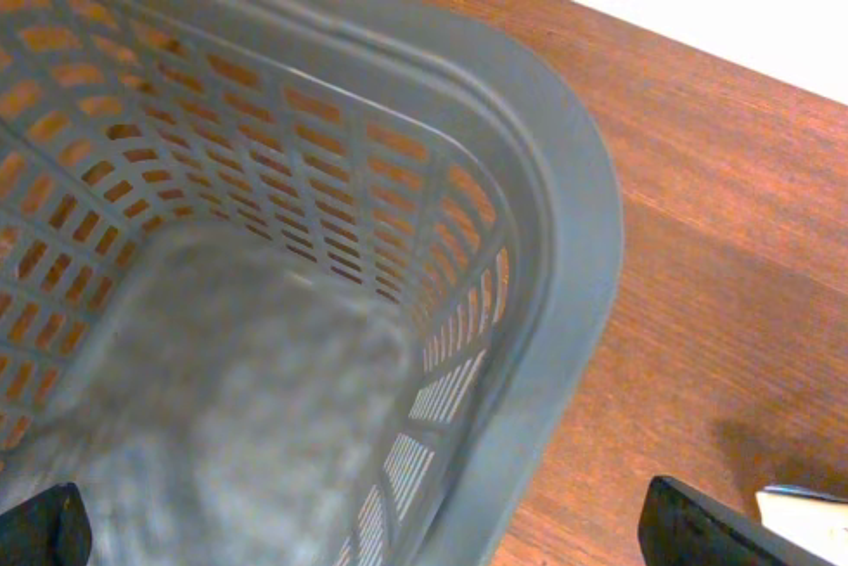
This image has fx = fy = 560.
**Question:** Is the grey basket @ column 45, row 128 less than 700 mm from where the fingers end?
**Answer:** yes

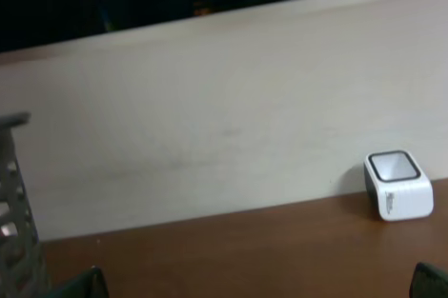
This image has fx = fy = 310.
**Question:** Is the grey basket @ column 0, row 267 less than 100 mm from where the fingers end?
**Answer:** no

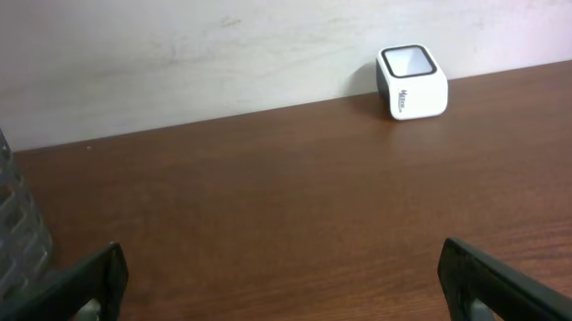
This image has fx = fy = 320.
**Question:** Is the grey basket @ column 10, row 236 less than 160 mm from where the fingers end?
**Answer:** no

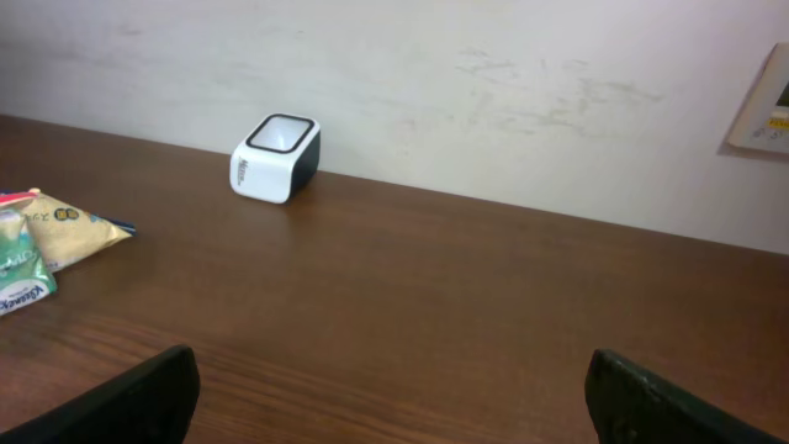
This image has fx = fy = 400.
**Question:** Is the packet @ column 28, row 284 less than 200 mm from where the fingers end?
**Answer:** no

